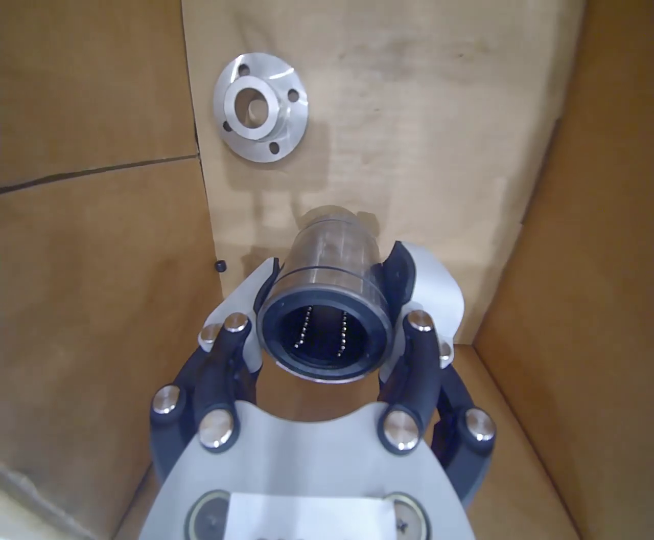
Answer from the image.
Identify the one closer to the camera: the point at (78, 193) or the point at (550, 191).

It looks like the point at (78, 193) is nearer.

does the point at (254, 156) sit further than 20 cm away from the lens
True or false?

False

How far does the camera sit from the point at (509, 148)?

About 13.6 cm.

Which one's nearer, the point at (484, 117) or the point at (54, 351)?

Going with the point at (54, 351).

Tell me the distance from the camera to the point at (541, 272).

14.0 cm, roughly.

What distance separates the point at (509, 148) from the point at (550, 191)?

roughly 3.6 cm

